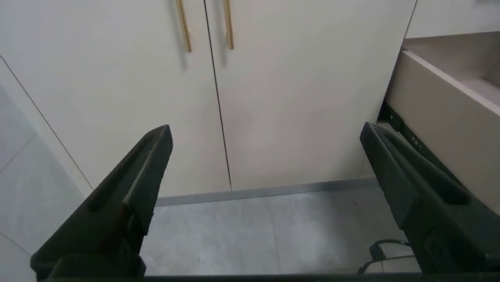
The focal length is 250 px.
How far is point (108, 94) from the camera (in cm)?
55.3
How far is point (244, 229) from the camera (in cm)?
82.3
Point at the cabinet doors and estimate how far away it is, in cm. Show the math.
Location: (298, 79)
Edge pixels: (219, 94), (383, 94)
Span in the image = 383 - 219 = 164 px
Real span ≈ 40.6 cm
Depth = focal length · real span / span in the image = 250 · 40.6 / 164 = 61.9 cm
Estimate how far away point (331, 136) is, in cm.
69.7
